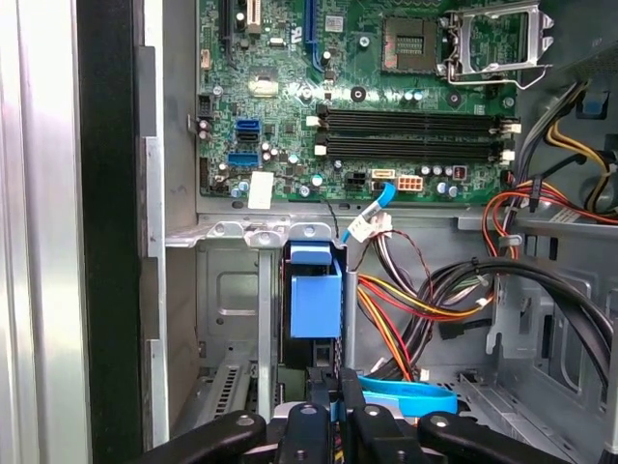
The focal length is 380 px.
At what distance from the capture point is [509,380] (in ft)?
1.00

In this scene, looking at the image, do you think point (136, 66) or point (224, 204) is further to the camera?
point (224, 204)

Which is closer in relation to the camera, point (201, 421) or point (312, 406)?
point (312, 406)

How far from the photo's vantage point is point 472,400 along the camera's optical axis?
0.29m

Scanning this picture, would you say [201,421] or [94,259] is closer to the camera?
[94,259]

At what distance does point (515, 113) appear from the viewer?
0.984 feet

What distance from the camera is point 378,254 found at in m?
0.29

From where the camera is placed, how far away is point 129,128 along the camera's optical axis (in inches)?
5.22

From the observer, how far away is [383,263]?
0.944 feet

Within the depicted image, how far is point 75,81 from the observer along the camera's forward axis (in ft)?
0.43

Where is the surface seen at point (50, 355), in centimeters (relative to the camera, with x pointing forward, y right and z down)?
(13.5, -9.3, 4.2)

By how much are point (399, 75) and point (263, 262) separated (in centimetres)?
20.5

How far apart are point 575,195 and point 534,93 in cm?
9.2

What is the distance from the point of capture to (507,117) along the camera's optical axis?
28.8 cm

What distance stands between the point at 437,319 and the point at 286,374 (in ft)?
0.40

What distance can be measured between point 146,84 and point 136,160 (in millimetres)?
28

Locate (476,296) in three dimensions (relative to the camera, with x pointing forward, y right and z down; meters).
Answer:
(0.321, 0.141, 0.050)

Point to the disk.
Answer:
(315,302)
